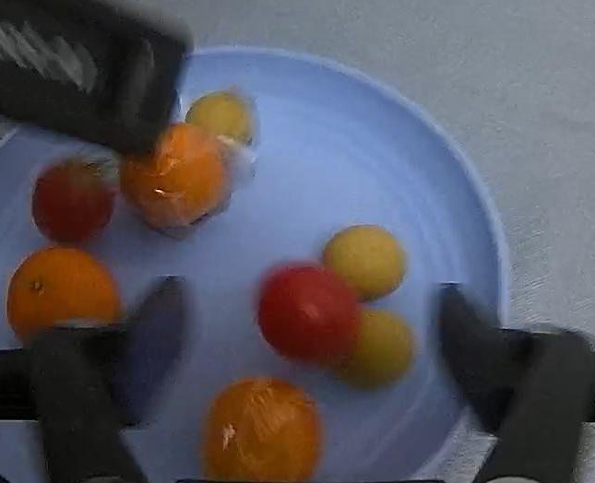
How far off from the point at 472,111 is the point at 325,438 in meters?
0.158

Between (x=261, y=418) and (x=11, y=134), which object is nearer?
(x=261, y=418)

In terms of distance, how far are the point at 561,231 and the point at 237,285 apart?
0.408 feet

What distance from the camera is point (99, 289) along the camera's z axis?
0.219 meters

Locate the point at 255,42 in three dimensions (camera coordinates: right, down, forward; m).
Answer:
(-0.020, -0.094, 0.318)

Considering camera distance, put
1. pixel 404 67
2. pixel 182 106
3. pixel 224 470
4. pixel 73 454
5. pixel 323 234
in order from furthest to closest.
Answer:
1. pixel 404 67
2. pixel 182 106
3. pixel 323 234
4. pixel 224 470
5. pixel 73 454

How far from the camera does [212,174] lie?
24.6 centimetres

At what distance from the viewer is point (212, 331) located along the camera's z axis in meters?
0.234

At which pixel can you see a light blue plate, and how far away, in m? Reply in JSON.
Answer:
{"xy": [438, 177], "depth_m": 0.247}

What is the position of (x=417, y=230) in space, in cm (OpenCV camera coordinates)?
(4.3, -0.3, 24.5)

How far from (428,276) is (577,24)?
0.173 metres

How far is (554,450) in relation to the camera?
0.069m

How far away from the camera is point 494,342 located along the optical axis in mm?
97

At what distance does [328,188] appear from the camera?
0.852ft

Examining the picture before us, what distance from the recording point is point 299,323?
0.199m

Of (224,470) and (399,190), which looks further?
(399,190)

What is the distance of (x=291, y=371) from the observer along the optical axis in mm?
224

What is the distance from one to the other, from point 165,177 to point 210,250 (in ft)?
0.104
